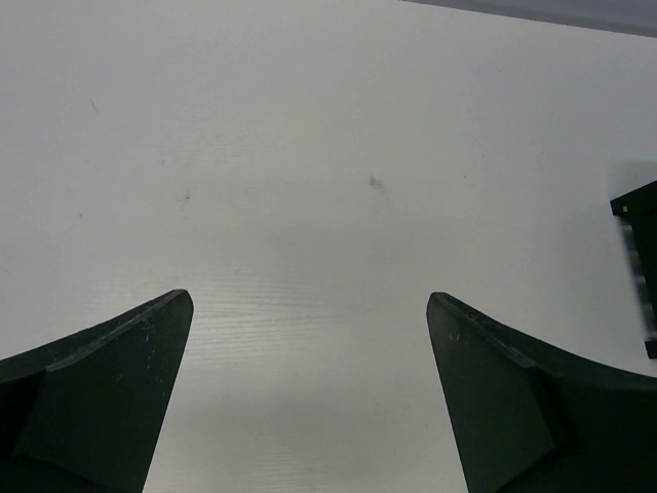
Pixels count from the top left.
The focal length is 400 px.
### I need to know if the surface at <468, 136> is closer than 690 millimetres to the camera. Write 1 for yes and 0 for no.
1

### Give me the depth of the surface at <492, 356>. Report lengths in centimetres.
9.4

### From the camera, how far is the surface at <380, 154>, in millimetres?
438

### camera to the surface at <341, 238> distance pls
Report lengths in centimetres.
40.3

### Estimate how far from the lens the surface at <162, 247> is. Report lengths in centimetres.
36.7

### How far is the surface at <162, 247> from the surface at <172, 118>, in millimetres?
135

